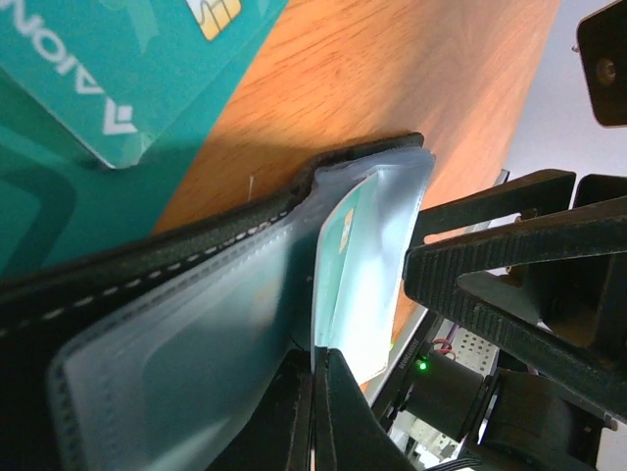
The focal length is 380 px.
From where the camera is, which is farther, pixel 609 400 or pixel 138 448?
pixel 609 400

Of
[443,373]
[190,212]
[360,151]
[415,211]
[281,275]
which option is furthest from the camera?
[443,373]

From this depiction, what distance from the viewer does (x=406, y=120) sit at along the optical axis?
138mm

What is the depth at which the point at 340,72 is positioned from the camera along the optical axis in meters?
0.091

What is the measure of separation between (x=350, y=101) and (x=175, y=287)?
0.065 metres

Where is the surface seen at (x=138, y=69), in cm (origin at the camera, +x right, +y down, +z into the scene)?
(-2.2, -2.1, 4.9)

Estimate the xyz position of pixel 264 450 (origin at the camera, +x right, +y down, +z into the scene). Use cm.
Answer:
(-0.6, 3.0, 5.3)

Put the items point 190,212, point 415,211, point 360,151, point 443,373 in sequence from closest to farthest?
point 190,212 → point 360,151 → point 415,211 → point 443,373

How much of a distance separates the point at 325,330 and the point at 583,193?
120 millimetres

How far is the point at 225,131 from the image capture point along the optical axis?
6.8cm

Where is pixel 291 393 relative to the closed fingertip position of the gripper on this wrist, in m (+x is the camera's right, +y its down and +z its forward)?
(-0.004, -0.004, -0.026)

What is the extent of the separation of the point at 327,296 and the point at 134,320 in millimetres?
58

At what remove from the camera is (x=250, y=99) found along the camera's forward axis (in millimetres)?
70

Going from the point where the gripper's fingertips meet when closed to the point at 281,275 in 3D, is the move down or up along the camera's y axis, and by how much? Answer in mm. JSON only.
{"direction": "up", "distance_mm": 24}

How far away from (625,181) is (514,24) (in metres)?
0.139

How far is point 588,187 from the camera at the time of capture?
14.9cm

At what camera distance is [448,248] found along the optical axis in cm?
11.1

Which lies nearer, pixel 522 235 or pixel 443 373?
pixel 522 235

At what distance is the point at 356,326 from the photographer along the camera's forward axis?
142mm

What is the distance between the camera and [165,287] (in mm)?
65

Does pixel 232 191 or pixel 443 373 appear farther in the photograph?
pixel 443 373

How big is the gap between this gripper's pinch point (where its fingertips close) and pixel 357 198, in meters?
0.047

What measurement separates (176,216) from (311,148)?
0.131ft

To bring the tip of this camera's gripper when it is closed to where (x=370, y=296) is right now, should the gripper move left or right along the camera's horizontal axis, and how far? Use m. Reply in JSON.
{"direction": "right", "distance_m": 0.022}

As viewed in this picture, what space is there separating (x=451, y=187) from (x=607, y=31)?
12.4 cm

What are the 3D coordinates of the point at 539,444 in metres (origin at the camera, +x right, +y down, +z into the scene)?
(0.166, 0.154, 0.276)

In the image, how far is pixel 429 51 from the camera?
0.132 meters
